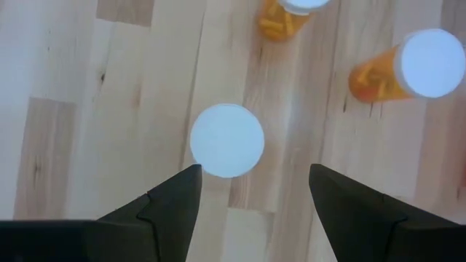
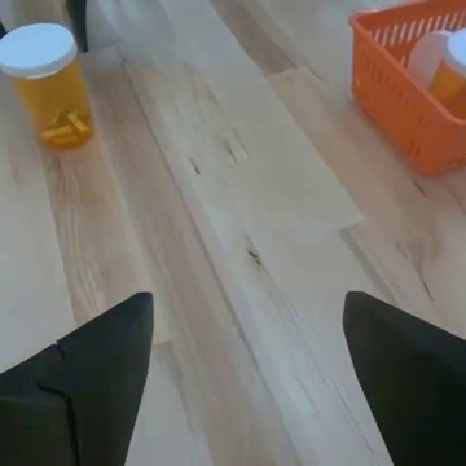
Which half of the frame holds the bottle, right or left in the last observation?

left

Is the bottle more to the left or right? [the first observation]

right

